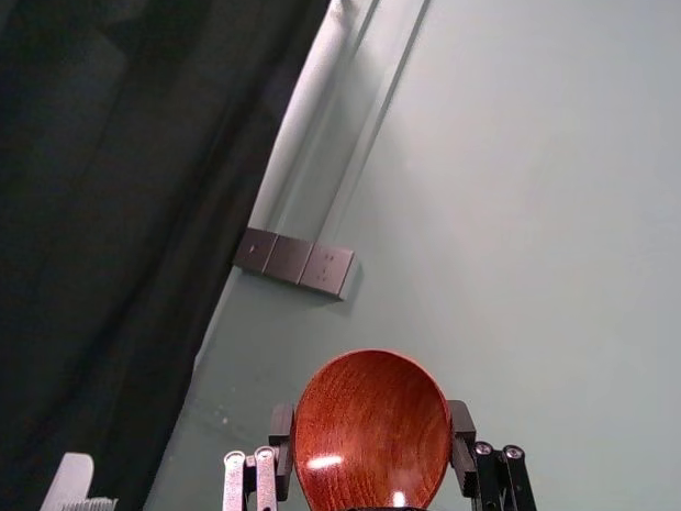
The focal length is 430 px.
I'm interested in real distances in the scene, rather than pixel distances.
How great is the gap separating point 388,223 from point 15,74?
0.629 metres

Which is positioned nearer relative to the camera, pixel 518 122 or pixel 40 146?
pixel 40 146

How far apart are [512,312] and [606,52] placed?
0.488 meters

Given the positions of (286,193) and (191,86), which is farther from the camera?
(286,193)

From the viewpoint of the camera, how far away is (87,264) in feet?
2.409

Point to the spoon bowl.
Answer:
(372, 429)

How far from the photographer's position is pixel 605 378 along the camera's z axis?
60.6 centimetres

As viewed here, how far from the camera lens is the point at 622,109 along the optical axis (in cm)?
71.0

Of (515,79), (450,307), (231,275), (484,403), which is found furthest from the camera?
(231,275)

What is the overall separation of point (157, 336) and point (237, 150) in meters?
0.404

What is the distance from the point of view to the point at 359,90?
944 mm

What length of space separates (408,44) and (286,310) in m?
0.620

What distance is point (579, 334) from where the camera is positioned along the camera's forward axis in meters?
0.636

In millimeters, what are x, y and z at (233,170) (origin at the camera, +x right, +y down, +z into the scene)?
(-219, -173, 887)

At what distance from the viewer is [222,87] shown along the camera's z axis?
0.849 metres

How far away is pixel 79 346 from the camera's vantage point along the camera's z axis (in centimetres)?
75.1

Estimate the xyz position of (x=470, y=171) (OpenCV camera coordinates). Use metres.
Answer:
(0.236, -0.152, 0.786)

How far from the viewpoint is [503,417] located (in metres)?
0.640
